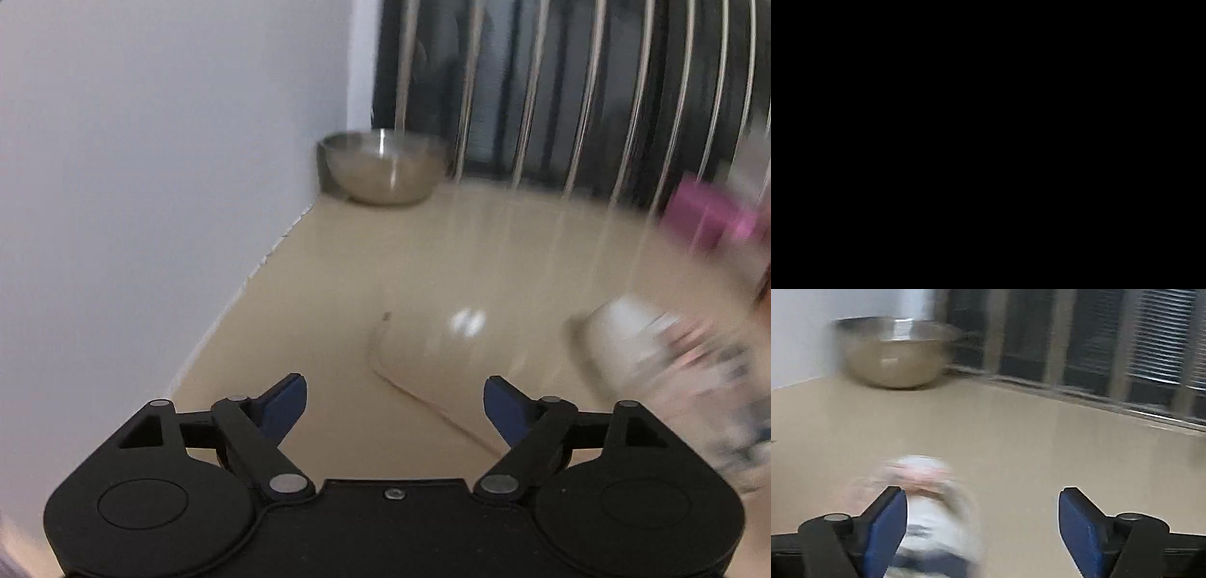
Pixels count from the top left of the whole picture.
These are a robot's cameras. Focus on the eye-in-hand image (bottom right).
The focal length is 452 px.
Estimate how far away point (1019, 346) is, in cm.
85.5
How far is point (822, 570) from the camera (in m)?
0.067
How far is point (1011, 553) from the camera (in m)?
0.345
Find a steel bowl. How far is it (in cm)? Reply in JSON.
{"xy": [895, 349], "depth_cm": 70.5}
